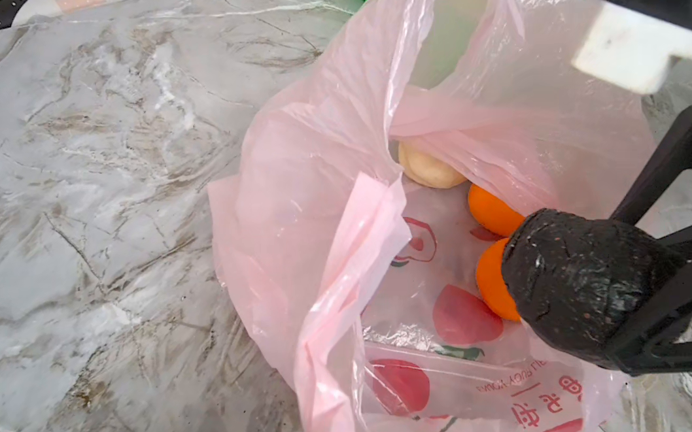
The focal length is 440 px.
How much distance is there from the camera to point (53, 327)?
33.0 centimetres

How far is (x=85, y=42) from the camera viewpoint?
0.519 m

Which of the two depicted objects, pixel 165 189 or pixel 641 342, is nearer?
pixel 641 342

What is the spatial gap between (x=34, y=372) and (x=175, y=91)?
0.290 metres

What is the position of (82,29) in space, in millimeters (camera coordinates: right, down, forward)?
(-321, -211, 533)

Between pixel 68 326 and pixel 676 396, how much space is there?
1.509 feet

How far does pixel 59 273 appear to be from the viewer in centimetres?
35.5

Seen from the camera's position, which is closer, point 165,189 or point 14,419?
point 14,419

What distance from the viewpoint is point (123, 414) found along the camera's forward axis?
30.0 centimetres

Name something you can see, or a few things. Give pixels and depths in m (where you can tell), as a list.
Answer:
- plastic bag (301, 234)
- pale fruit (427, 168)
- avocado (581, 282): 0.182 m

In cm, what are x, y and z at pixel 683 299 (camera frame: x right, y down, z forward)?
(11.6, 2.7, 15.3)

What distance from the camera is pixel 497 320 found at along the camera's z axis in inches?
13.85

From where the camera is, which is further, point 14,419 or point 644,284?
point 14,419

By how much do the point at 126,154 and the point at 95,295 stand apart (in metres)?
0.142

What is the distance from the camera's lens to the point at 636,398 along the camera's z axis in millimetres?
324

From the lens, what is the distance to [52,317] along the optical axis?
334 mm

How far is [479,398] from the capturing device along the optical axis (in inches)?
12.54

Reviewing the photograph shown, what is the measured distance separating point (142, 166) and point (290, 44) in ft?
0.745
